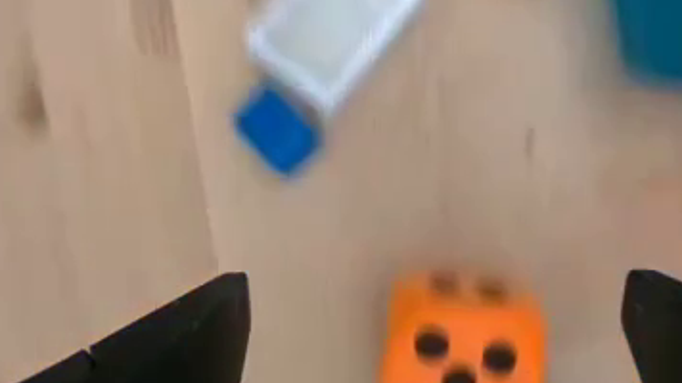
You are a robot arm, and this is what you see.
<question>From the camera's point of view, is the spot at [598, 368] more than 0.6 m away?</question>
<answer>No.</answer>
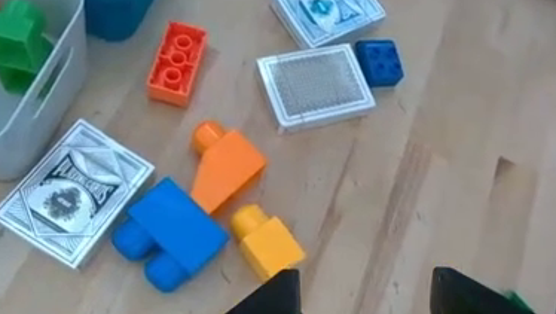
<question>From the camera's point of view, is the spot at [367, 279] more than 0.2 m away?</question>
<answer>Yes.</answer>
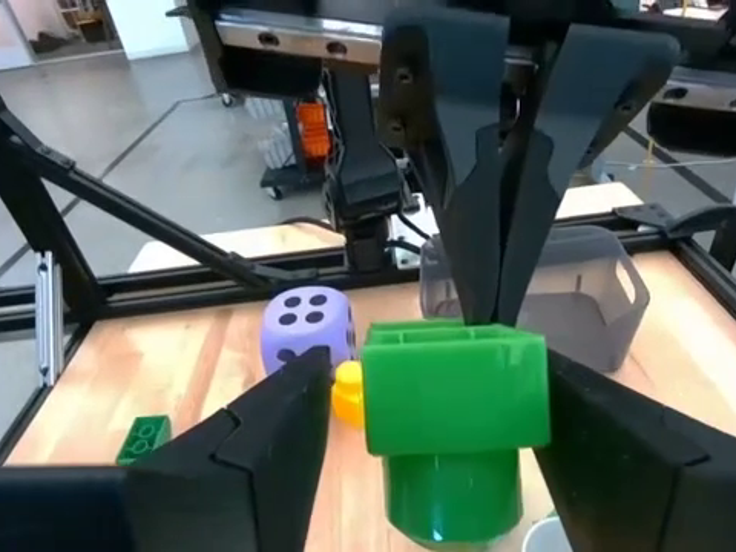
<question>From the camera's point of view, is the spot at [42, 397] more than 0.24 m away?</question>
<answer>Yes.</answer>
